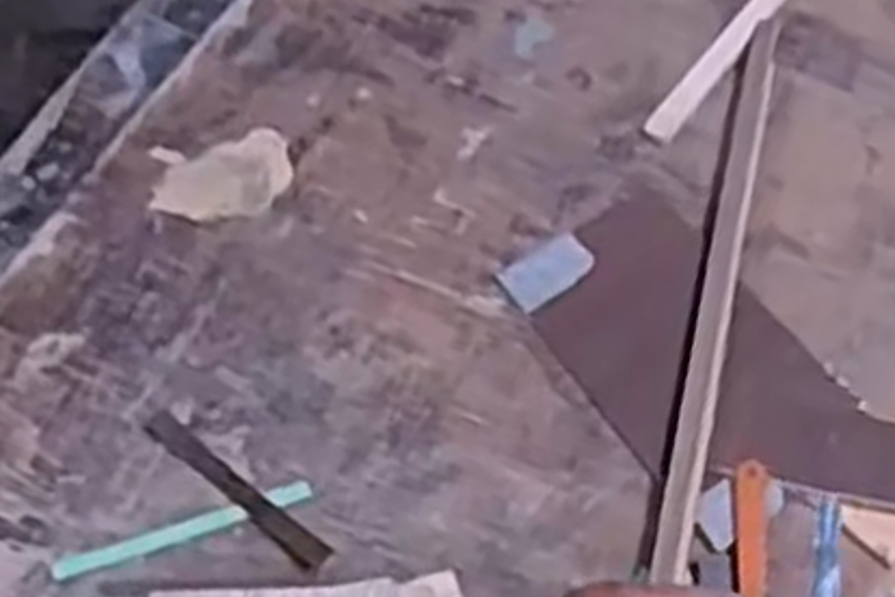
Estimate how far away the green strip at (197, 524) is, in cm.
60.4
